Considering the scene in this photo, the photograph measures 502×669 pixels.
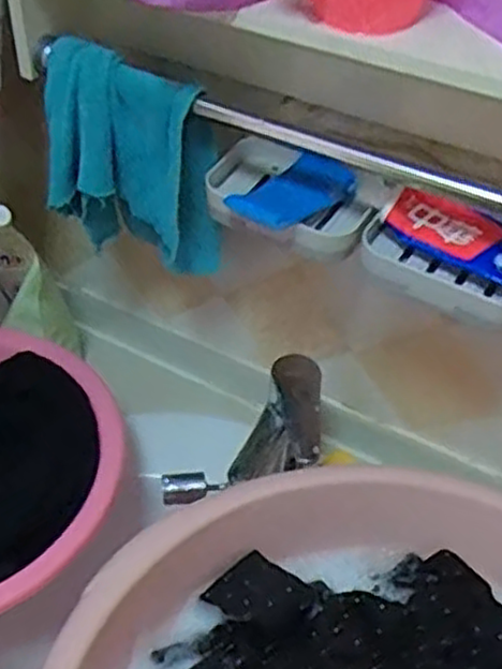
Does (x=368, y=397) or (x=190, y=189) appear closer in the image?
(x=190, y=189)

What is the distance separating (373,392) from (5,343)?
380mm

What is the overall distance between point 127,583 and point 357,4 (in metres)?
0.39

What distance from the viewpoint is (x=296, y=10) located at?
1.716 ft

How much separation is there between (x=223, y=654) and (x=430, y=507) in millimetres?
194

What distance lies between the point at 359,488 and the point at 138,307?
384mm

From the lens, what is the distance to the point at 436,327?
740mm

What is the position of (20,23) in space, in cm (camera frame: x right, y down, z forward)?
(-17.7, -23.7, 60.5)

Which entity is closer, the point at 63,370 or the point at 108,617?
the point at 108,617

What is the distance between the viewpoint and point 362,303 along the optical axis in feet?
2.38

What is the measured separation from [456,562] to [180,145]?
0.38 metres

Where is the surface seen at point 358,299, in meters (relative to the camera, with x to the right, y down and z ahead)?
(0.095, -0.029, 0.724)

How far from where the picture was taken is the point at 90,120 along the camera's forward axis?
2.037 feet

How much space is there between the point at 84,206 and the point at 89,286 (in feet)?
0.88

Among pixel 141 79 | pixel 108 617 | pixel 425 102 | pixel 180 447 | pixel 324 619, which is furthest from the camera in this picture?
pixel 180 447

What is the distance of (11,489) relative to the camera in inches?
27.20

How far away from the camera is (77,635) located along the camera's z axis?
48.4 centimetres

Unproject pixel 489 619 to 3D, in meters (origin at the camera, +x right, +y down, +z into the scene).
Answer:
(0.164, 0.198, 0.545)

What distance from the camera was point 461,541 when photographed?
0.62m

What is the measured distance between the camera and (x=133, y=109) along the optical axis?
24.26 inches

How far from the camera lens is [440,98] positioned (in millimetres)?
686

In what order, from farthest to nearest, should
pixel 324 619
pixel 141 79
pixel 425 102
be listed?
pixel 425 102 > pixel 141 79 > pixel 324 619

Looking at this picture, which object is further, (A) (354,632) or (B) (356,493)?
(B) (356,493)
